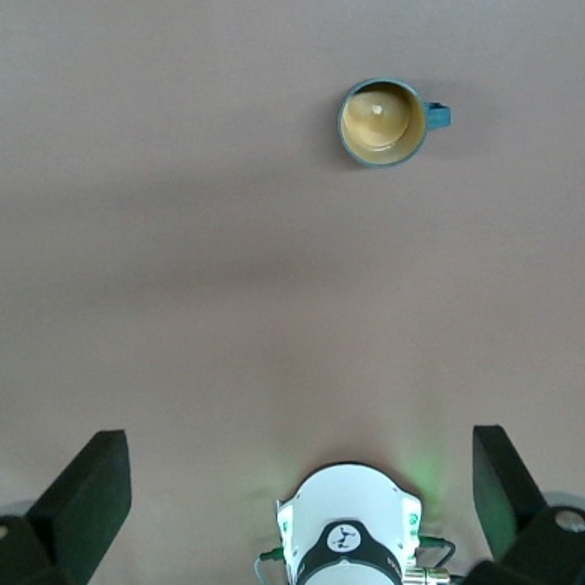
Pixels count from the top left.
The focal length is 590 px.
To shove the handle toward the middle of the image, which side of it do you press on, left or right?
right
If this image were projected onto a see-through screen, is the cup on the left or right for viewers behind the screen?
left
